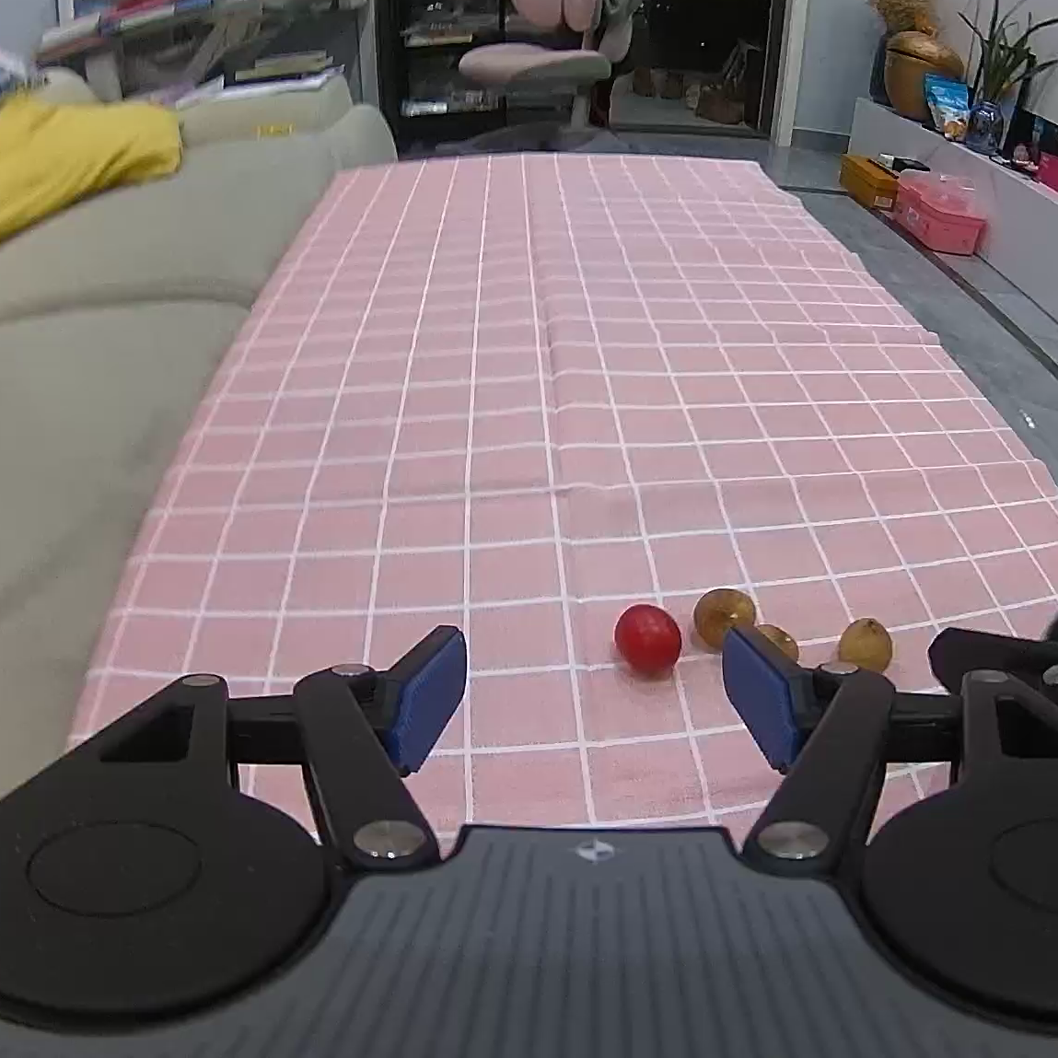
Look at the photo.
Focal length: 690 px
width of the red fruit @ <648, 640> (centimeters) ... 3.1
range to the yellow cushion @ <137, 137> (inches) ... 34.4
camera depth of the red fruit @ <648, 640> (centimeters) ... 28.7
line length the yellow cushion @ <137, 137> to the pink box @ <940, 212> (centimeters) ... 201.9
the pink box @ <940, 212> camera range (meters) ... 1.749
